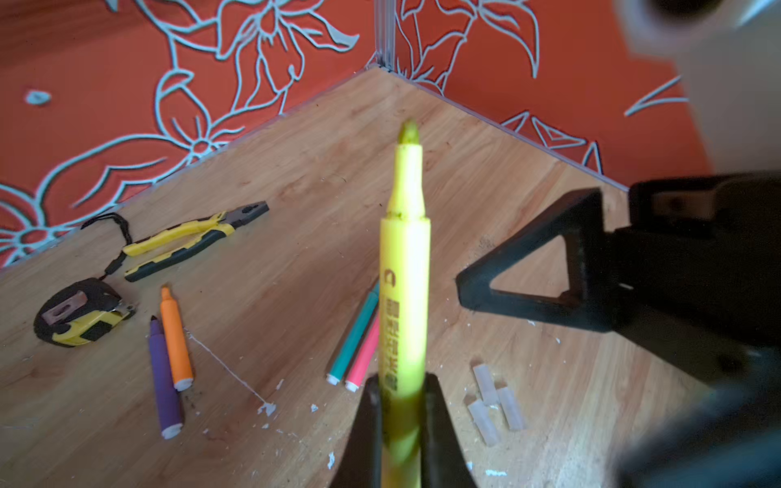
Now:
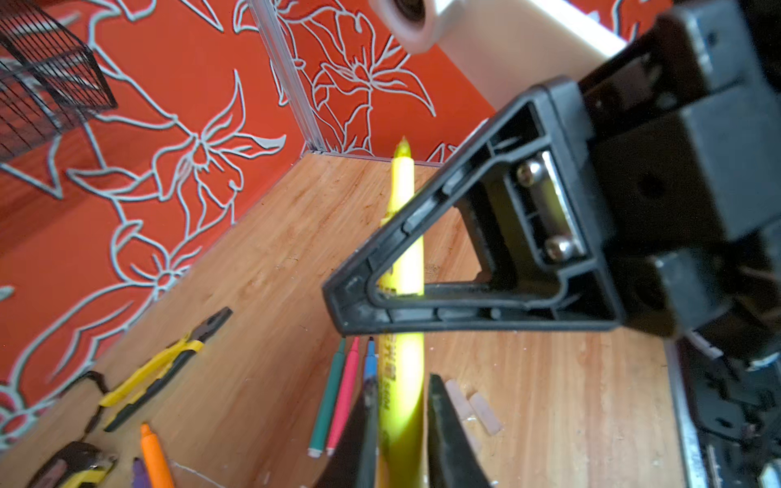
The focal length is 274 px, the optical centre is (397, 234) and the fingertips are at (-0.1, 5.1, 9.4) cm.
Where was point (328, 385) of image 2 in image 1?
[358, 319]
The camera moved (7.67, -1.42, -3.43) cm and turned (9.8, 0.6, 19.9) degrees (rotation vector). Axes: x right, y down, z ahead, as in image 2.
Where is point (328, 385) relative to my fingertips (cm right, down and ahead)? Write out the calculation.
Match in image 1: (358, 319)
Lens distortion: small
With the camera's turn undone = (358, 319) rotated by (-9.8, -0.6, -19.9) degrees = (394, 383)
Parallax in x = 394 - 328 = 66 px
Pixels from centre = 394 - 397 = -3 px
Depth = (focal length · move right - pixels from centre · move ahead) / parallax = (274 · 7.67 - (-3) · (-3.43)) / 66 = (2101.58 - 10.29) / 66 = 2091.29 / 66 = 31.7 cm
Right of the camera ≈ -7.9 cm
Down from the camera ≈ 16.3 cm
From the fingertips = (right, down, depth) - fingertips = (-7.9, 16.3, 31.7) - (-0.1, 5.1, 9.4) = (-7.8, 11.2, 22.3) cm
Would closing now pinch that exact spot? no
